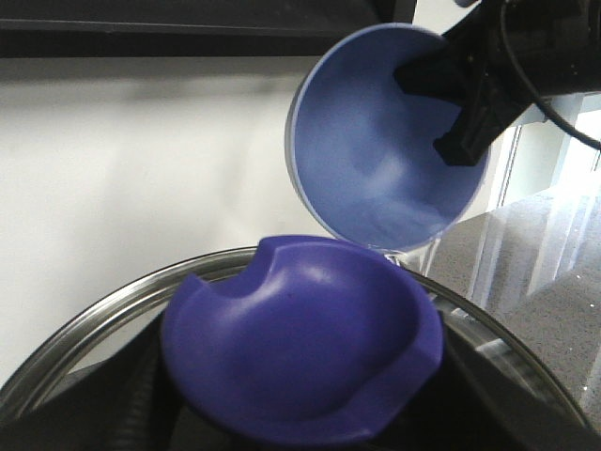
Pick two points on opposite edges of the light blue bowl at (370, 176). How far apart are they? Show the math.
True size ~ 14.8 cm
Edge pixels: (342, 39), (417, 246)
Size in the image = sqrt((417 - 342)**2 + (246 - 39)**2) = 220 px
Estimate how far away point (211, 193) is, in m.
0.498
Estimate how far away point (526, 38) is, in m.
0.259
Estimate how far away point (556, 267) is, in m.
0.709
